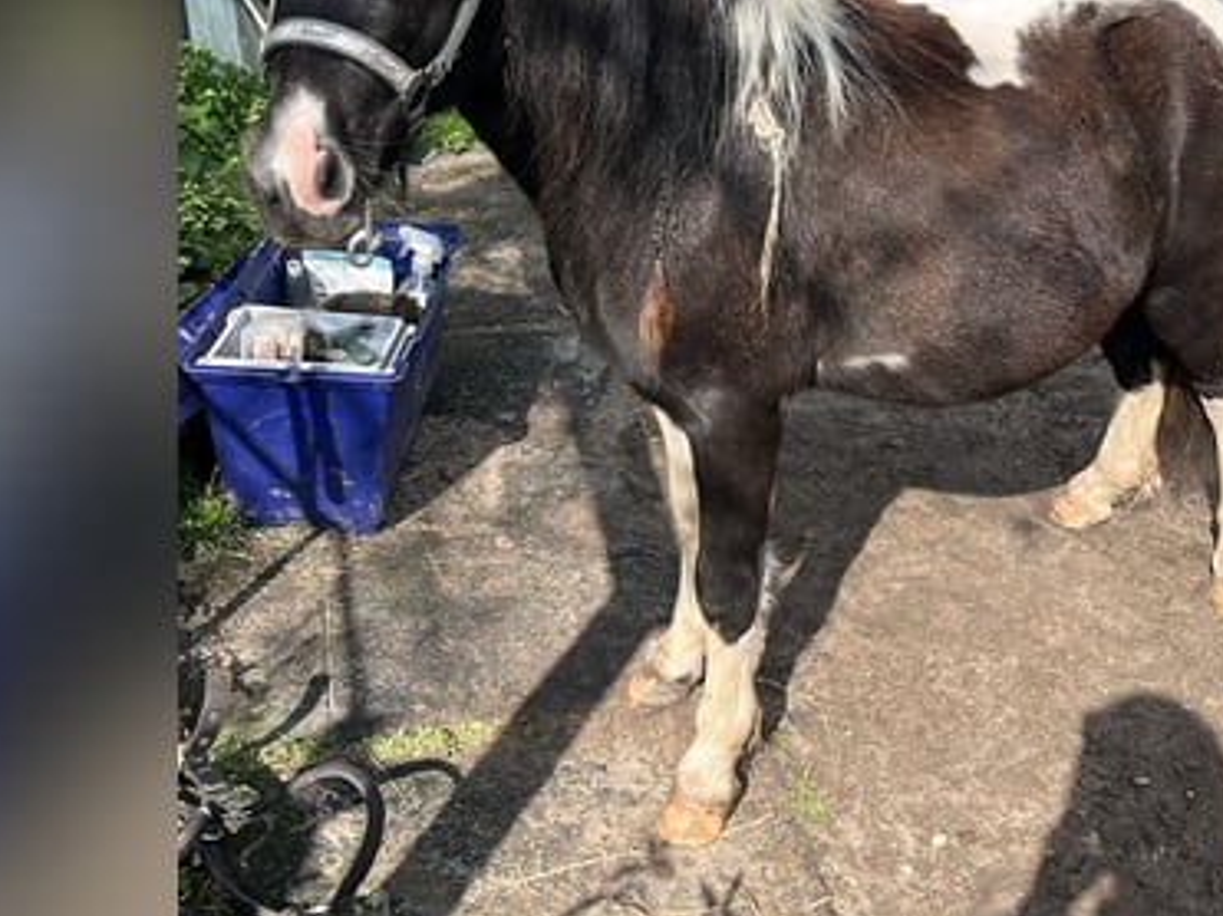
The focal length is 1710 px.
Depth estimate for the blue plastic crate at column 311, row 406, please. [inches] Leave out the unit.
89.3
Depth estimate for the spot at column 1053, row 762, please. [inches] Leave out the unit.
76.5
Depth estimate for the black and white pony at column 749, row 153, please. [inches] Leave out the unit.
67.8
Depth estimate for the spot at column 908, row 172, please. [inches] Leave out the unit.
71.2
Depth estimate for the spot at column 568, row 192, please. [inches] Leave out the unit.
66.0
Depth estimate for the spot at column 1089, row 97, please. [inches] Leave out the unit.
75.5
